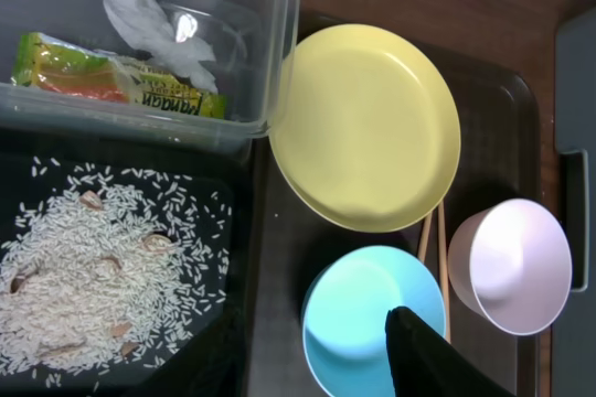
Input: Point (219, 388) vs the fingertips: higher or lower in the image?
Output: lower
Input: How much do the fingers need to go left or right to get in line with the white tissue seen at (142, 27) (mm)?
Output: 125 left
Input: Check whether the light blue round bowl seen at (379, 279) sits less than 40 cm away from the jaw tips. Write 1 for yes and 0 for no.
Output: 1
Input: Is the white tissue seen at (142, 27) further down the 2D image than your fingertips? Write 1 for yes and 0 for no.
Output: 0
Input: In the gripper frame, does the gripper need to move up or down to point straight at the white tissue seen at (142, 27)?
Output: up
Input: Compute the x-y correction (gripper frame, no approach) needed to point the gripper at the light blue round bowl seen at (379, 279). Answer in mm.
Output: 58 right; 133 down
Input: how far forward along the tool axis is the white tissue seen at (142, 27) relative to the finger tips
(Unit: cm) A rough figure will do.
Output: 22
